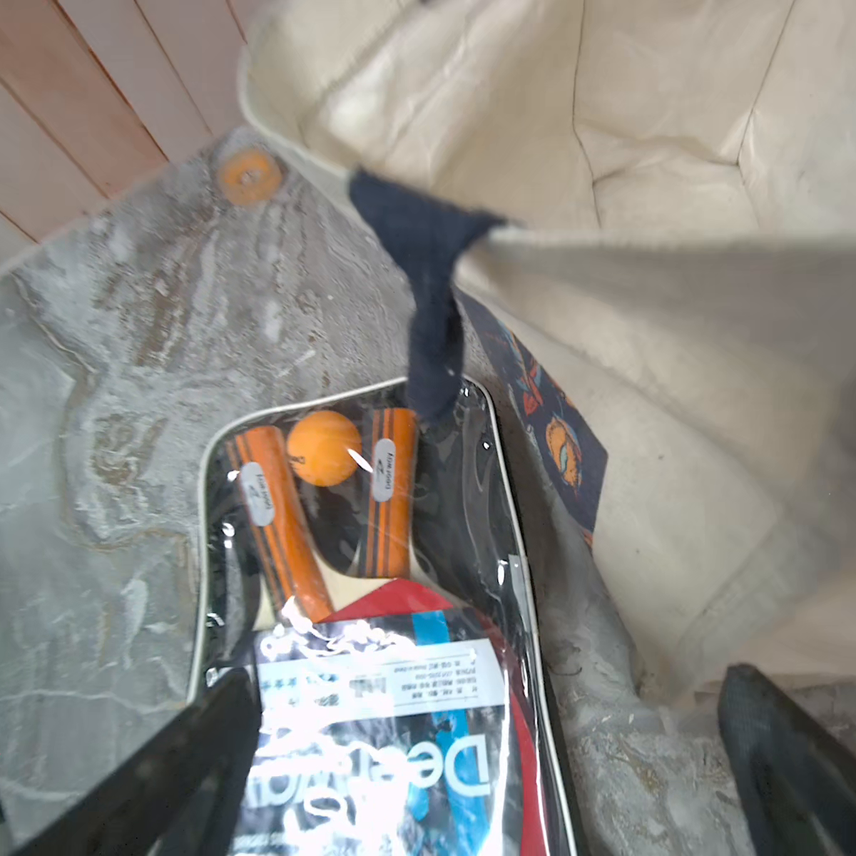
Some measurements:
### fingertips to the orange ball at (x=324, y=438) under 6 inches? (Y/N)
N.

### For the next grasp on the bag at (x=837, y=173), shift left or shift right? Tell me briefly.
From what I can see, right.

### In the gripper frame, how far must I translate up or down so I'm aligned with the bag at (x=837, y=173)? Use inches. Tell me briefly.
Estimate: 3.4 inches up.

### If the gripper moves 4 inches in the direction it points, is it still short of the bag at (x=837, y=173), or not? (Y/N)
Y.

